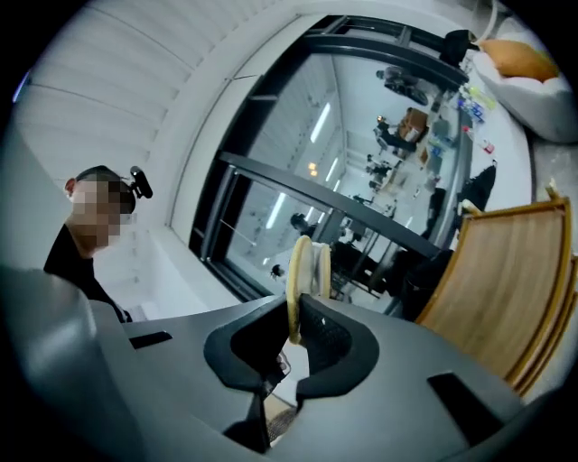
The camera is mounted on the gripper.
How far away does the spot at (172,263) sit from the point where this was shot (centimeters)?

87.3 centimeters

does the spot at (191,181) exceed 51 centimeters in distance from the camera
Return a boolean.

true

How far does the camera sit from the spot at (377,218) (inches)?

24.1 inches

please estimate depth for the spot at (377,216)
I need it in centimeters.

61.4 centimeters

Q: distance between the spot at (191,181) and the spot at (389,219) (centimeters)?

157.6 centimeters

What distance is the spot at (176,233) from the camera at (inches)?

47.1 inches

